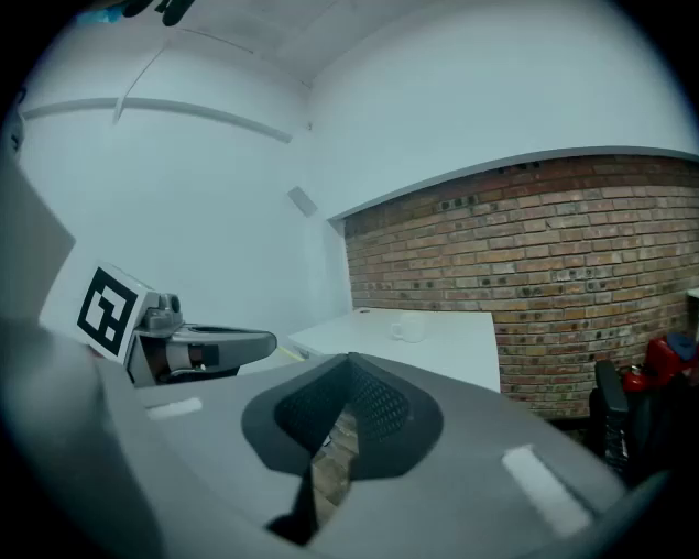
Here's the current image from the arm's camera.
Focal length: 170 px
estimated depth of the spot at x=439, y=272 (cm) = 83.3
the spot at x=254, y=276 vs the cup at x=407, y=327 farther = spot at x=254, y=276
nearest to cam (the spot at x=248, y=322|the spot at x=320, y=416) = spot at x=320, y=416
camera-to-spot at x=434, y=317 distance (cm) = 77.6
